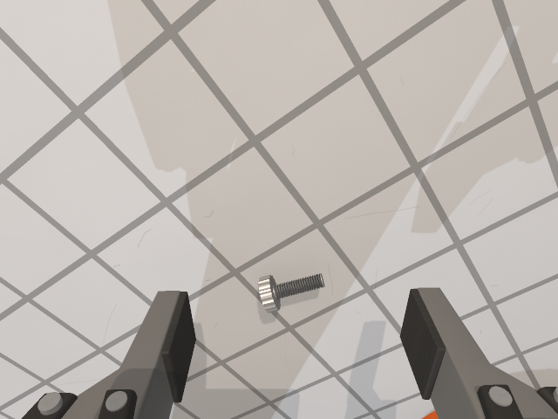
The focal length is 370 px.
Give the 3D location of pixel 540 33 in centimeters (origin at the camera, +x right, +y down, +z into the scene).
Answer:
(7.7, -5.2, 10.8)

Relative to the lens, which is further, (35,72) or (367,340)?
(367,340)

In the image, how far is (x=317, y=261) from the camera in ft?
0.488

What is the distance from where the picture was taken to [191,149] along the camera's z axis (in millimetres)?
124

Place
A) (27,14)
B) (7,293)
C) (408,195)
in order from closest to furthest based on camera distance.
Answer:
1. (27,14)
2. (408,195)
3. (7,293)

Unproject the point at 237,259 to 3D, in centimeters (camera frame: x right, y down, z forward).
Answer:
(-1.7, 2.0, 14.8)

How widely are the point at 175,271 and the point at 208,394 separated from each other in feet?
0.269

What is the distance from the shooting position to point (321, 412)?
7.90 inches

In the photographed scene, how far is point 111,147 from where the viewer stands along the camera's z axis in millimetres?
123

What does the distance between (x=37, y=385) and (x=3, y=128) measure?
137 millimetres

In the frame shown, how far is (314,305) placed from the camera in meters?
0.161

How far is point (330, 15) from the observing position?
10.5 centimetres

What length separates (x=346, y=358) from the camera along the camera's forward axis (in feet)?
0.586

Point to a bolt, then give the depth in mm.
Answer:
(285, 290), 144 mm

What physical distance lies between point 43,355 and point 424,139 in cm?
19.3

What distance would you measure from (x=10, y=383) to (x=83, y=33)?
17.7cm

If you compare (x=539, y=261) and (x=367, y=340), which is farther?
(x=367, y=340)

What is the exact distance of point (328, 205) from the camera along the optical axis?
0.136 metres
